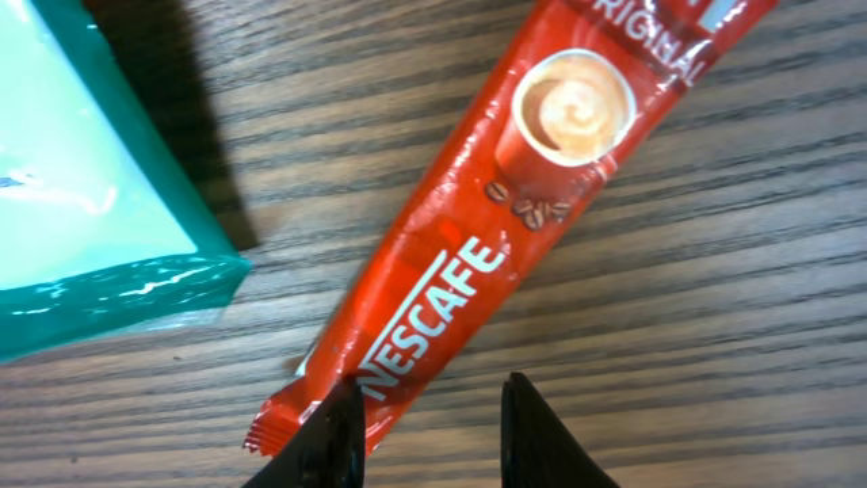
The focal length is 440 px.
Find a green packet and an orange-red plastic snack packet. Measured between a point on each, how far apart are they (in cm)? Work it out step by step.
Green packet: pixel (122, 262), depth ≈ 8.6 cm
Orange-red plastic snack packet: pixel (603, 61), depth ≈ 6.4 cm
Offset across the image ≈ 9.1 cm
Depth offset = 8.6 - 6.4 = 2.2 cm
Total distance = sqrt(offset across the image^2 + depth offset^2) = sqrt(9.1^2 + 2.2^2) = 9.4 cm
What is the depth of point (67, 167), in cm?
7.4
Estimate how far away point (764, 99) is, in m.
0.077
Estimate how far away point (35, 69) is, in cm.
6.6
